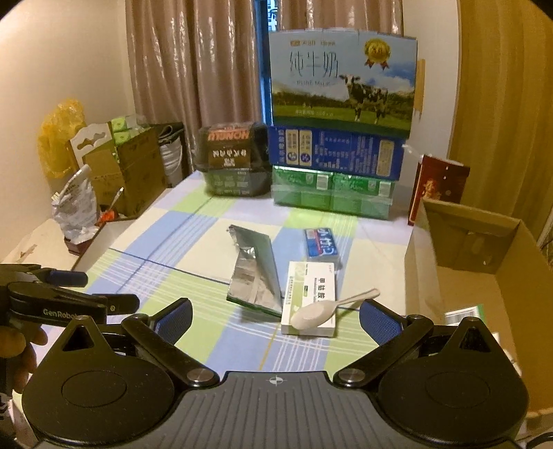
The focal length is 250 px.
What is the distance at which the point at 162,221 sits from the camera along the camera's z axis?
0.571 metres

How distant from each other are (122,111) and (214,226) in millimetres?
1786

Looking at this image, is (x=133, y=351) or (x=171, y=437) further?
(x=133, y=351)

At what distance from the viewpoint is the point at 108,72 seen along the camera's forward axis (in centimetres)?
131.8

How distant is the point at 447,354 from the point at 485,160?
767 millimetres

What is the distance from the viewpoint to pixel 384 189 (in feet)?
1.612

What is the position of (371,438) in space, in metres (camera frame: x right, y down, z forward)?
(0.018, 0.038, 0.037)

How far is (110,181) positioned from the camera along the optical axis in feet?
3.470

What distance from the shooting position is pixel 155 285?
412 millimetres

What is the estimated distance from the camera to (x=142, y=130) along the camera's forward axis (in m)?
1.207

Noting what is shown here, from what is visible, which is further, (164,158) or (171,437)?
(164,158)

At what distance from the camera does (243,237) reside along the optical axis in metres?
0.418

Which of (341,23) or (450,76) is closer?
(450,76)

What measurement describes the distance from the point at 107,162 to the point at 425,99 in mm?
1391

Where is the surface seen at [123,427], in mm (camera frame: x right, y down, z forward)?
(-30, 37, 34)

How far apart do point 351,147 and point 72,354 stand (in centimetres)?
51.3

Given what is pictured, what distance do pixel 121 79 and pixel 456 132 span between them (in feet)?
7.046

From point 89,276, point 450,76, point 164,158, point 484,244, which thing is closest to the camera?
point 484,244

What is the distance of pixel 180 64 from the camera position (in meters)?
1.291

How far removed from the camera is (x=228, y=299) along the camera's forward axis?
33.0cm

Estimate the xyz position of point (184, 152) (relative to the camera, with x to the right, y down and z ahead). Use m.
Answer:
(-0.616, -0.595, 1.621)

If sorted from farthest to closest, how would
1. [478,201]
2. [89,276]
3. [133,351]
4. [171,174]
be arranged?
[171,174], [478,201], [89,276], [133,351]

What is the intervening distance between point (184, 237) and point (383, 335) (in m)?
0.482
